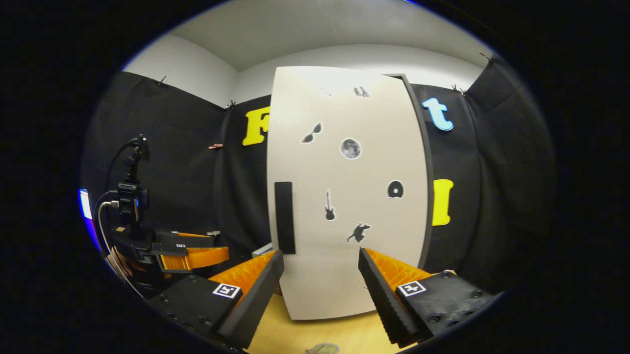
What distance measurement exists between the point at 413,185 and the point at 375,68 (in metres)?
1.16

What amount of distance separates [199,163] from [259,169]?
441 mm

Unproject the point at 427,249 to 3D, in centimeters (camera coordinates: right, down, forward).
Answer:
(28.8, 21.0, 30.0)

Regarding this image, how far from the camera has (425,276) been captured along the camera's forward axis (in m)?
0.07

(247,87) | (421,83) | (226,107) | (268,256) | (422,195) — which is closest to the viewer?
(268,256)

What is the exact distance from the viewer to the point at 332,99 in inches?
12.01

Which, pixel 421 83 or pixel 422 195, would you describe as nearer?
pixel 422 195

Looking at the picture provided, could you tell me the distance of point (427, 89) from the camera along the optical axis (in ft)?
2.40

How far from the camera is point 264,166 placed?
2.671 ft

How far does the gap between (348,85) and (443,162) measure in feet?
2.52

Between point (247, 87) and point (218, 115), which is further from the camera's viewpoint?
point (247, 87)

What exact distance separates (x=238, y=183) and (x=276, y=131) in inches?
27.11

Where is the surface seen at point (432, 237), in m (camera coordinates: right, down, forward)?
(0.690, 0.403, 0.699)

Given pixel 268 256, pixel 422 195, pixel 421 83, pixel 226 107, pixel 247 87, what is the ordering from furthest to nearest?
pixel 247 87, pixel 226 107, pixel 421 83, pixel 422 195, pixel 268 256

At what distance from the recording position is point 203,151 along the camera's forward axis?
85.2 cm

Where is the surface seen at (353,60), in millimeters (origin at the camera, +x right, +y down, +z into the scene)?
(315, -1112, 980)

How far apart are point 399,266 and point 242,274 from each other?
0.12 metres

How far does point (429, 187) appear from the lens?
1.014 feet

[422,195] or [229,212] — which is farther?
[229,212]

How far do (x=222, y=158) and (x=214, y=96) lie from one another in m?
0.67

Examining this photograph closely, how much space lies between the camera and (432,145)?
72.0 cm

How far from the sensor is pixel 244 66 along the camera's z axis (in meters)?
1.19

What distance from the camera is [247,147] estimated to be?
2.828ft
